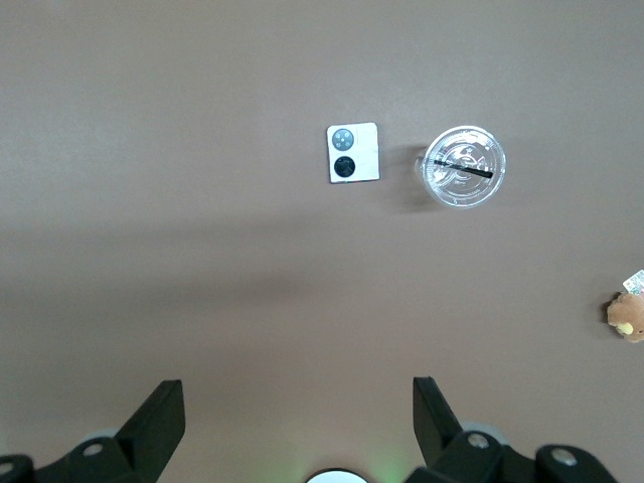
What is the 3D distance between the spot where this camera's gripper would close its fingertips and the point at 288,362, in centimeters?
53.1

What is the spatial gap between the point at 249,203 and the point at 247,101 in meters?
0.155

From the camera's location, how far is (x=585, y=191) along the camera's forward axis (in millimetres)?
595

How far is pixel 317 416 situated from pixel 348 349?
0.140 meters

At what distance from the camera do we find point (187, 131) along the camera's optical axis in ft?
1.956

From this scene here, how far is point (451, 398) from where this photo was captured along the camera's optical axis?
2.216 feet

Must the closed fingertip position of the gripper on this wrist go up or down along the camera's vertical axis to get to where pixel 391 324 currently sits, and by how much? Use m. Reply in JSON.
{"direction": "down", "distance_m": 0.076}

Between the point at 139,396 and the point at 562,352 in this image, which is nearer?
the point at 562,352

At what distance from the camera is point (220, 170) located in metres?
0.607

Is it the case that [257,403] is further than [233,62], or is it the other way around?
[257,403]

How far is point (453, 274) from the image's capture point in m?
0.630

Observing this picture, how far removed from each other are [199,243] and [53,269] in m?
0.257

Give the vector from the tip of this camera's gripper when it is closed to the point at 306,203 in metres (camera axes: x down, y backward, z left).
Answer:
(-0.122, -0.450, 0.018)

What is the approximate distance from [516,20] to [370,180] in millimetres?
304

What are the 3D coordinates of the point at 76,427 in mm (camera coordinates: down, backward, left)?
(340, -711, 457)

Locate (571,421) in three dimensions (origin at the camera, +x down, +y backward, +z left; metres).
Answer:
(0.313, -0.677, -0.433)

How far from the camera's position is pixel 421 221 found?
0.614m

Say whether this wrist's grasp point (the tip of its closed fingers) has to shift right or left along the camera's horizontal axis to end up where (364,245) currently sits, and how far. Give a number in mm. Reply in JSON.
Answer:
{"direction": "right", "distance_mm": 75}

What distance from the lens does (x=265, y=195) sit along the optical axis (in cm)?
61.3

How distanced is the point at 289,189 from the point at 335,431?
0.436 m

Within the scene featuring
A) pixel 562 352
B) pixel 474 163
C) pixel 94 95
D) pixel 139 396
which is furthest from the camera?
pixel 139 396

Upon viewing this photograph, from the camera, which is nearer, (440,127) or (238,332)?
(440,127)

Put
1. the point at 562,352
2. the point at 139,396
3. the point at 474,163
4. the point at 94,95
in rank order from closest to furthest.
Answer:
the point at 474,163 < the point at 94,95 < the point at 562,352 < the point at 139,396

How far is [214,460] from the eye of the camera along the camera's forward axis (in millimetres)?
717

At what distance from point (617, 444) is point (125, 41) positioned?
41.32 inches

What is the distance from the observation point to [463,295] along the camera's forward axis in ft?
2.087

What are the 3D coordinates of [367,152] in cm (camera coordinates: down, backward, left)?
(-13.8, -59.3, -6.6)
